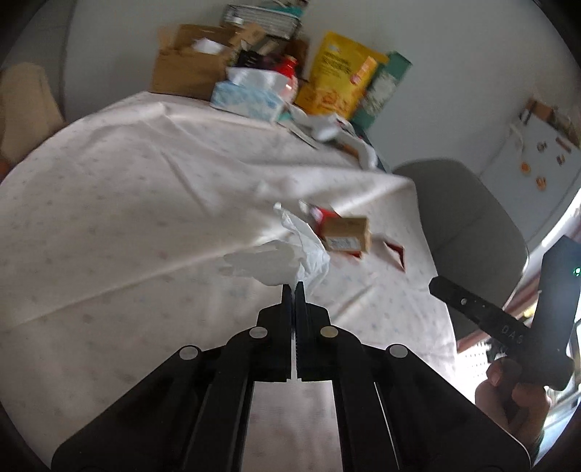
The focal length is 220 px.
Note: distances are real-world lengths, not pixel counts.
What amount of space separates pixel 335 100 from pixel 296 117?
220mm

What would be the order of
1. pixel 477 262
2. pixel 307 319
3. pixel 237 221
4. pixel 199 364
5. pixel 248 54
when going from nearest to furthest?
pixel 199 364
pixel 307 319
pixel 237 221
pixel 477 262
pixel 248 54

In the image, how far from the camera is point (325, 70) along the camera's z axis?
53.6 centimetres

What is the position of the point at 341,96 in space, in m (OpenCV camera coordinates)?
(0.158, -0.417, 0.583)

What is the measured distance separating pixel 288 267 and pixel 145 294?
113mm

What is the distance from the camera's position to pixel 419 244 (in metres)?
0.349

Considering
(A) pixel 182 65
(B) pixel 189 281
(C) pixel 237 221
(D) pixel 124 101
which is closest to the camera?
(B) pixel 189 281

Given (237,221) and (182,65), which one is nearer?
(237,221)

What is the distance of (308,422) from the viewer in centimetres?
12.1

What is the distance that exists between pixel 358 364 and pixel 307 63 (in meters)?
0.896

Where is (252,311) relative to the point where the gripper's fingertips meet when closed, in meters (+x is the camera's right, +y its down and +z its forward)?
(-0.030, 0.028, 0.038)

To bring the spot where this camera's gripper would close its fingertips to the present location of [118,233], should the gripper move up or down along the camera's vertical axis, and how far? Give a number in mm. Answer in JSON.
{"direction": "up", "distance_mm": 34}

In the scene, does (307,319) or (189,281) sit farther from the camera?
(189,281)

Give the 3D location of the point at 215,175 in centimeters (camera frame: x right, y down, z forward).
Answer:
(-9.1, -7.0, 25.6)

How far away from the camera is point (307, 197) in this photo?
28.7 cm

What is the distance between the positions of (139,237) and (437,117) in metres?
1.106

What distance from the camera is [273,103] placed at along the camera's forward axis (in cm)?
37.9

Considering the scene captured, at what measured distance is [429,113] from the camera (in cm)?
73.8

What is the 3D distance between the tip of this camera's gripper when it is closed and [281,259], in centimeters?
2.1

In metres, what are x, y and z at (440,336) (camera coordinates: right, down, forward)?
(0.200, 0.138, 0.224)

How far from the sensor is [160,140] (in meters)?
0.260

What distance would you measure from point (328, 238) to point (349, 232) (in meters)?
0.024

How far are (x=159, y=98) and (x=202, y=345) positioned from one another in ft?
1.559

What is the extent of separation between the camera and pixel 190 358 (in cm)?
6.2

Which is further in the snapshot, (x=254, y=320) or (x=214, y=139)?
(x=214, y=139)

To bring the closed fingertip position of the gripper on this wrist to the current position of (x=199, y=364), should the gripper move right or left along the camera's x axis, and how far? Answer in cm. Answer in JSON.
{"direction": "left", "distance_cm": 3.1}

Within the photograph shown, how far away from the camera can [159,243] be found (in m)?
0.167
